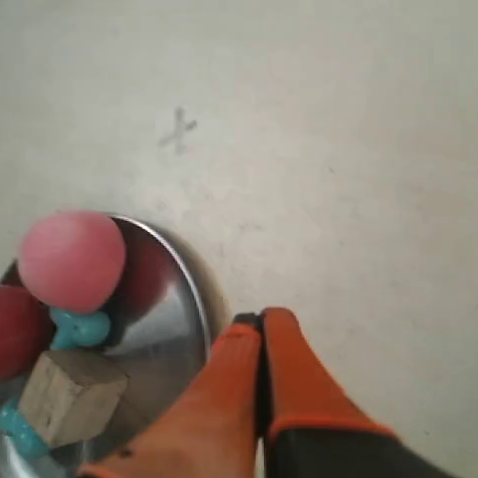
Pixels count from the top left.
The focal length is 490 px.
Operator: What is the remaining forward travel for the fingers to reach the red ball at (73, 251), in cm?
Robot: ~22.9cm.
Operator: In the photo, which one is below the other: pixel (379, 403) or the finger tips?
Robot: Pixel (379, 403).
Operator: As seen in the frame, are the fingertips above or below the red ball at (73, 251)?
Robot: Below.
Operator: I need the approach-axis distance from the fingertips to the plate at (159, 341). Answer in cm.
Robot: ~22.9cm.
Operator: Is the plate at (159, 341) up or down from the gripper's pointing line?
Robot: Down.
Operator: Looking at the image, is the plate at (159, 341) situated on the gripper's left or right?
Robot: Left.
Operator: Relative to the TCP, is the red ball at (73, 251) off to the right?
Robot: No.
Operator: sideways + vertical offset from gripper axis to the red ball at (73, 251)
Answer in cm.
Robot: 13.7cm to the left, 7.6cm down.
